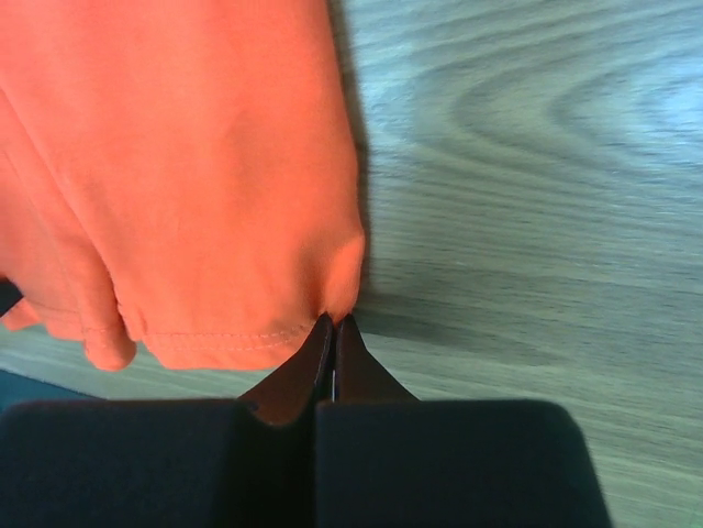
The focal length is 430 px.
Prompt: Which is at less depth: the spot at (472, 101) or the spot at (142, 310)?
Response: spot at (472, 101)

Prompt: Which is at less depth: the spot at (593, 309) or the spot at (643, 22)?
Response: spot at (643, 22)

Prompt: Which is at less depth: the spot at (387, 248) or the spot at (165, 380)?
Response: spot at (387, 248)

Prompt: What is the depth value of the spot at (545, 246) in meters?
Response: 0.108

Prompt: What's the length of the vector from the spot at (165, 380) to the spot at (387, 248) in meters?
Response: 0.168

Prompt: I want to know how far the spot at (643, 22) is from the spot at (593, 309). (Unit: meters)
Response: 0.069

